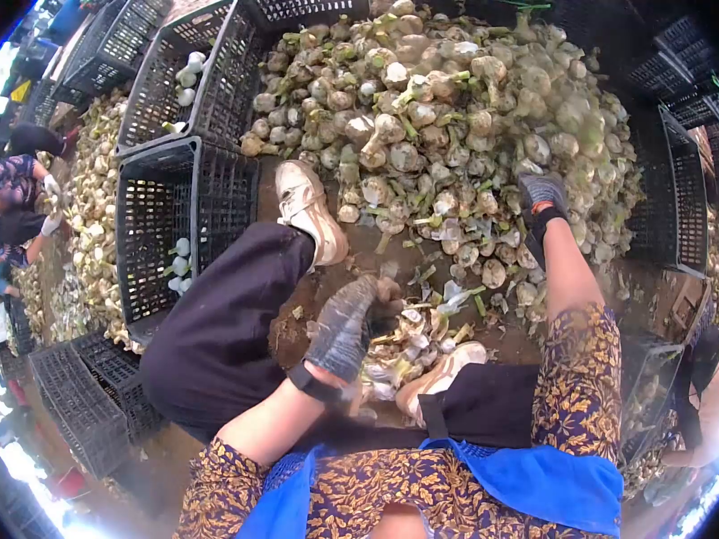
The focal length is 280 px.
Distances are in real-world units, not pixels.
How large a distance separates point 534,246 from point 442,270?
10.20 inches

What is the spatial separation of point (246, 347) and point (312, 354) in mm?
110

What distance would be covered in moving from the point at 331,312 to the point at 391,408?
0.511 m

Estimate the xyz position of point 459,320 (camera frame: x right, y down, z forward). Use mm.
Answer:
(235, 117, 613)

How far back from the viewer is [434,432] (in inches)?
13.33

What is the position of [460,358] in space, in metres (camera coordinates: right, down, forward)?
(0.224, 0.196, 0.562)

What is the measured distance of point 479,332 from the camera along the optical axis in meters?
0.606

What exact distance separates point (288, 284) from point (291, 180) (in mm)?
219

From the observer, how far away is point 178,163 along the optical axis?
51.7 cm

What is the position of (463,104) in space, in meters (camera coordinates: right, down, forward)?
(0.201, -0.321, 0.439)

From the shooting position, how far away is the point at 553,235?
287 millimetres

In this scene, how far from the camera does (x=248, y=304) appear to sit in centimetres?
35.6

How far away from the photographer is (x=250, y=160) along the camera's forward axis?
22.98 inches

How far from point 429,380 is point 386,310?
1.043 ft

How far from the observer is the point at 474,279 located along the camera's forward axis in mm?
590

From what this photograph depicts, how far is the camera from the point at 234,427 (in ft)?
0.844

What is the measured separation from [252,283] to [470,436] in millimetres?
394

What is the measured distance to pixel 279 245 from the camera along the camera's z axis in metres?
0.448
